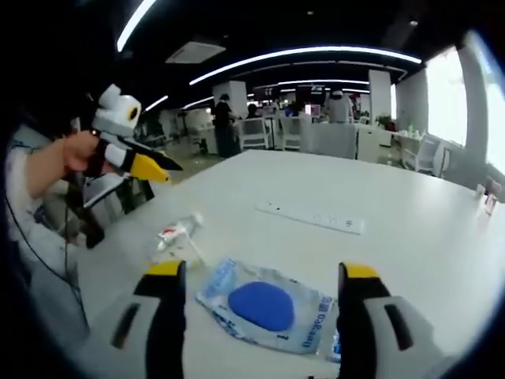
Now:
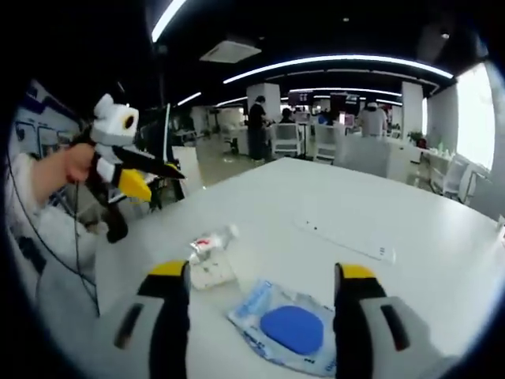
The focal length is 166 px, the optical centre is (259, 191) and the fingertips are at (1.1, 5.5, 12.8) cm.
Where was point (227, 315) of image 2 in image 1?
[195, 296]
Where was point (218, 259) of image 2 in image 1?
[182, 243]
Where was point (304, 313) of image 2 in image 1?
[270, 289]
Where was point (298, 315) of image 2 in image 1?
[265, 291]
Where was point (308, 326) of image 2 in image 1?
[276, 302]
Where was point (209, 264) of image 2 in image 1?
[174, 248]
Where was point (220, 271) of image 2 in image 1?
[185, 254]
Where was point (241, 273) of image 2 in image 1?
[207, 255]
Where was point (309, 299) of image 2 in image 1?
[274, 273]
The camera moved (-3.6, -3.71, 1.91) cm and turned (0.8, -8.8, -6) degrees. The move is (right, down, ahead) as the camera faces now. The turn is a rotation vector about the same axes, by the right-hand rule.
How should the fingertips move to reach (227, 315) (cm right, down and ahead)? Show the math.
Match in image 1: (195, 296)
Lens distortion: too large to triangulate
Depth: about 21.8 cm
Right of the camera: about -5.4 cm
Down from the camera: about 21.0 cm
Offset = (right, down, depth) - fingertips = (-5.4, 21.0, 21.8) - (1.1, 5.5, 12.8) = (-6.5, 15.5, 9.0) cm
Is that point where the fingertips would close? no
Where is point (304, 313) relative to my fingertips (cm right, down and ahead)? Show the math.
Match in image 1: (270, 289)
Lens distortion: too large to triangulate
Depth: about 21.1 cm
Right of the camera: about 7.3 cm
Down from the camera: about 20.2 cm
Offset = (right, down, depth) - fingertips = (7.3, 20.2, 21.1) - (1.1, 5.5, 12.8) = (6.2, 14.7, 8.3) cm
Is that point where the fingertips would close? no
